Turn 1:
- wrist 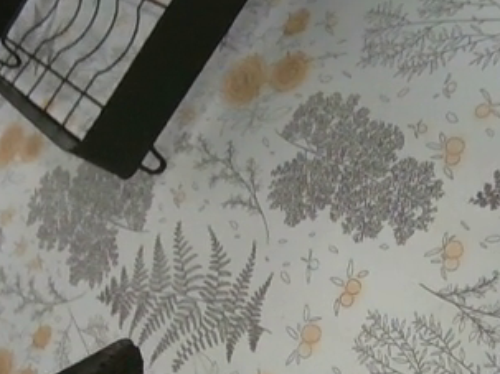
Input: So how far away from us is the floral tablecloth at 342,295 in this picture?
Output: It's about 14.1 in away.
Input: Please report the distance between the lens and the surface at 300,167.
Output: 16.2 in.
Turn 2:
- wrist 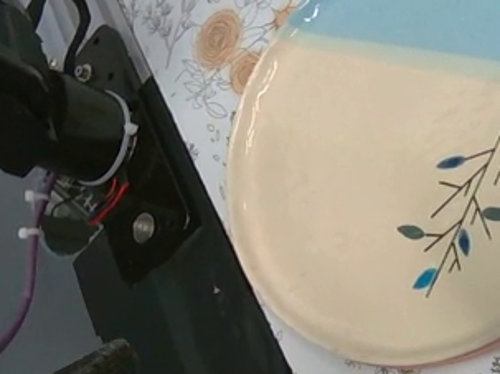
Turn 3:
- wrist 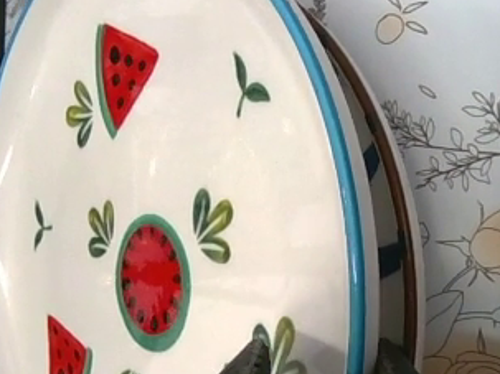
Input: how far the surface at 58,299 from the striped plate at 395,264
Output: That's roughly 5.9 in.
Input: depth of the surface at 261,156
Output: Roughly 6.7 in.
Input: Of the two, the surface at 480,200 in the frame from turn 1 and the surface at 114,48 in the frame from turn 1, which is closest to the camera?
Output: The surface at 480,200 in the frame from turn 1, it seems.
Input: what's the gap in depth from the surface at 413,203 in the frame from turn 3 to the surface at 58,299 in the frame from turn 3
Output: About 3.9 in further away.
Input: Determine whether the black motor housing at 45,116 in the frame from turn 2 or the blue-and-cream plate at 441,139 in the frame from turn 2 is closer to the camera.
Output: The blue-and-cream plate.
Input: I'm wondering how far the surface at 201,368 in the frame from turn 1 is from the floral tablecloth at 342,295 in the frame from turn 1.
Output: 4.2 in or so.
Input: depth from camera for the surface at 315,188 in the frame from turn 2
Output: It's about 12.9 in away.
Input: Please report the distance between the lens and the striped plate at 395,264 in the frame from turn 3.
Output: 5.5 in.
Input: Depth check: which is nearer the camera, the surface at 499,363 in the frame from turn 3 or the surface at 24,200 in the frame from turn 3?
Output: The surface at 499,363 in the frame from turn 3 is closer.
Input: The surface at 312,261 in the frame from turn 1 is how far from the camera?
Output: Depth: 15.0 in.
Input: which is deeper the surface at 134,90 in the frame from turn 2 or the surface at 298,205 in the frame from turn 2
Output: The surface at 134,90 in the frame from turn 2, I'd say.
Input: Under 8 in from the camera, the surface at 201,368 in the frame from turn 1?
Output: Nope
